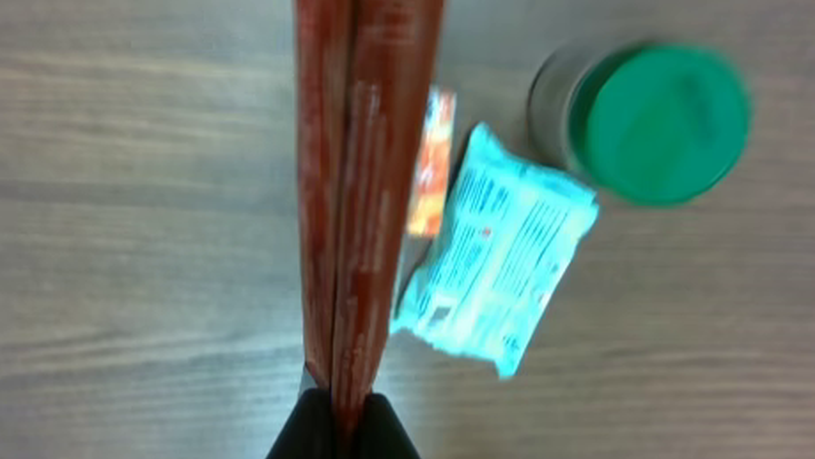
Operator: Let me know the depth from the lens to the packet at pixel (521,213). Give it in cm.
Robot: roughly 30.0 centimeters
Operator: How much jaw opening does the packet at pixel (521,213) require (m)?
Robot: roughly 0.067 meters
